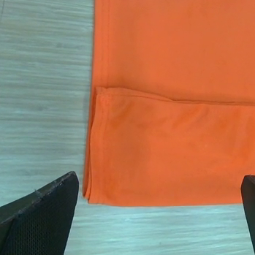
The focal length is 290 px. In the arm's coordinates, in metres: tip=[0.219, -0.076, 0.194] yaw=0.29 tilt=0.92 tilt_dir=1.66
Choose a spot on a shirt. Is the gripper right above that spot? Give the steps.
Shirt: at (226, 76)
Going straight down, the gripper lands at: (124, 162)
Gap right in the image ≈ 0.126 m
Gap up in the image ≈ 0.105 m
Image right, in the arm's axes = (cos(yaw), sin(yaw)) = (cos(0.29), sin(0.29)) = (0.958, 0.286)
Image up, in the arm's axes = (-sin(yaw), cos(yaw)) = (-0.286, 0.958)
Move = gap right · image right + gap up · image up = 0.126 · (0.958, 0.286) + 0.105 · (-0.286, 0.958) = (0.091, 0.137) m
New position = tip + move = (0.219, -0.076) + (0.091, 0.137) = (0.310, 0.061) m
Length of the move = √(0.091² + 0.137²) = 0.164 m
Lined up (within 0.02 m)? 0.164 ≥ 0.02, so no
